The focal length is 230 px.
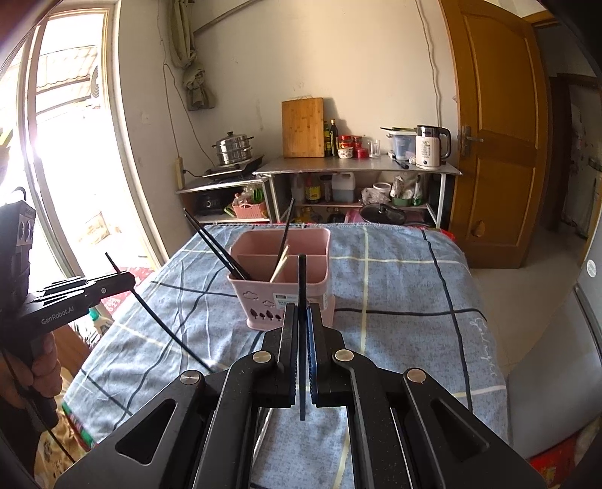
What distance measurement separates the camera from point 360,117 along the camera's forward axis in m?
1.389

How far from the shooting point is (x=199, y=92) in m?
1.405

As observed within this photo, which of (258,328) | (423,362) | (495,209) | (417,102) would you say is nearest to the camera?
(423,362)

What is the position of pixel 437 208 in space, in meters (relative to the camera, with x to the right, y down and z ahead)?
(0.894, -0.283, 1.292)

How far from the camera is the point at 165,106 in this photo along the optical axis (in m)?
1.208

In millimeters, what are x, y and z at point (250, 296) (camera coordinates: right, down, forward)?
(-74, 67, 345)

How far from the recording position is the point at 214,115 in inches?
62.80

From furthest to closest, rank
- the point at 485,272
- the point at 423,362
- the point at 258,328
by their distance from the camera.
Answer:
the point at 485,272, the point at 258,328, the point at 423,362

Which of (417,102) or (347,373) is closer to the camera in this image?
(347,373)

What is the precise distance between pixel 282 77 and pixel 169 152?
0.984m

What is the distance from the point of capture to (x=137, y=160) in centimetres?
113.2

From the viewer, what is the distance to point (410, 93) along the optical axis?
117.6 cm

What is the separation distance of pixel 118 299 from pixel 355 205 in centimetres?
207.1

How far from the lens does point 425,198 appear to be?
1450mm

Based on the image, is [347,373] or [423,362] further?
[423,362]

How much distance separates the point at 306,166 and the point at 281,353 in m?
1.364

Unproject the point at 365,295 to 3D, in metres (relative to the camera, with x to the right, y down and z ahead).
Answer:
(0.123, 0.080, 0.411)

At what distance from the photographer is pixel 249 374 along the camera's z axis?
0.068m

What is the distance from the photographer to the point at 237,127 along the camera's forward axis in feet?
5.357

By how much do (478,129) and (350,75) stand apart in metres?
0.919

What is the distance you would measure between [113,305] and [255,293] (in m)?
1.908

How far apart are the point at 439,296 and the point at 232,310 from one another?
1.306 feet

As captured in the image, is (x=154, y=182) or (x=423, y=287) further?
(x=154, y=182)
